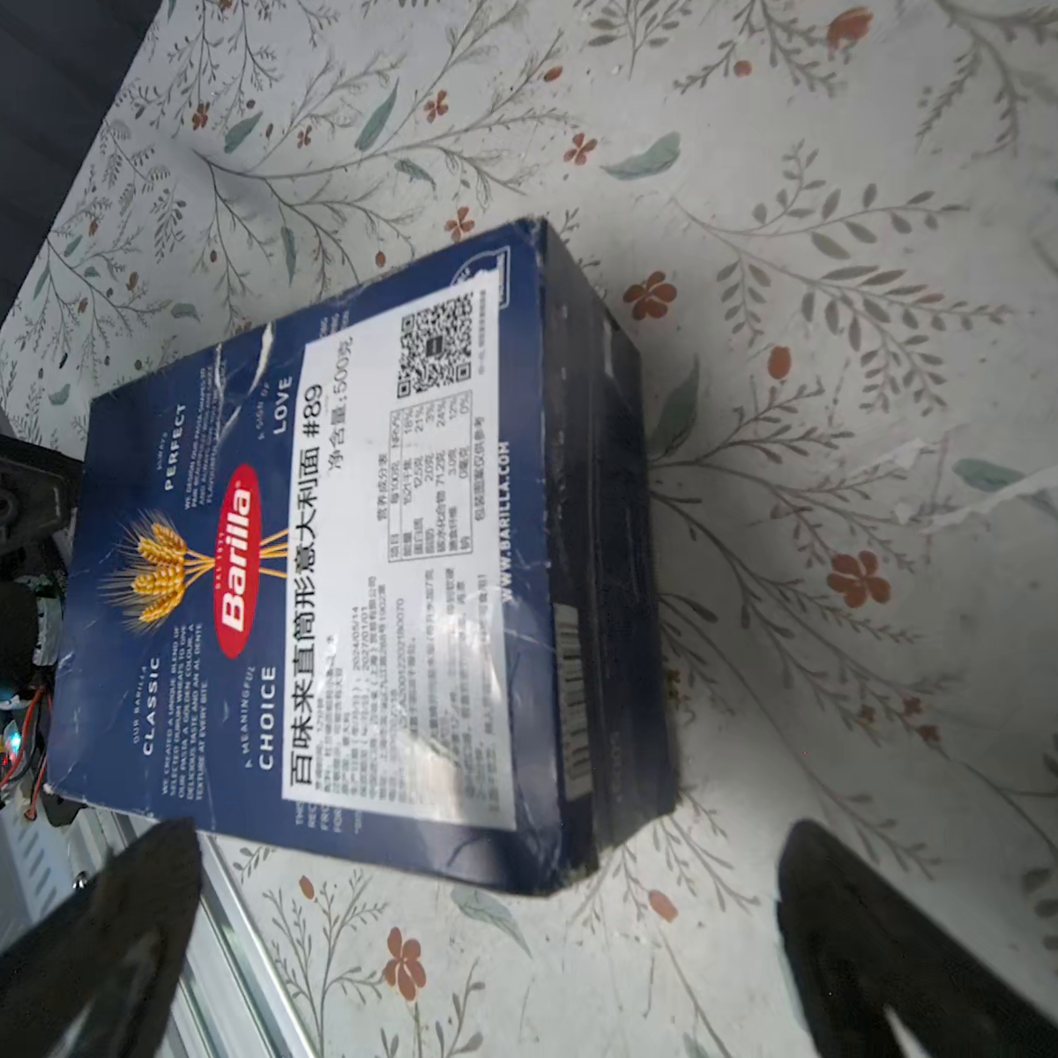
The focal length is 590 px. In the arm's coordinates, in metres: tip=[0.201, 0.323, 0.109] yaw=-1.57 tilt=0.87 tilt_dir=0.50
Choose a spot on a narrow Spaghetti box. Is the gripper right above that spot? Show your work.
Narrow Spaghetti box: at (363, 637)
Where the gripper would land: (541, 826)
Gap right in the image ≈ -0.044 m
Gap up in the image ≈ 0.035 m
Image right, in the arm's axes = (cos(yaw), sin(yaw)) = (cos(-1.57), sin(-1.57)) = (0.001, -1.000)
Image up, in the arm's axes = (-sin(yaw), cos(yaw)) = (1.000, 0.001)
Move = gap right * image right + gap up * image up = -0.044 * (0.001, -1.000) + 0.035 * (1.000, 0.001) = (0.035, 0.044) m
Target = tip + move = (0.201, 0.323) + (0.035, 0.044) = (0.236, 0.367) m
Length of the move = sqrt(0.035^2 + 0.044^2) = 0.056 m
Lined up (within 0.02 m)? 0.056 >= 0.02, so no
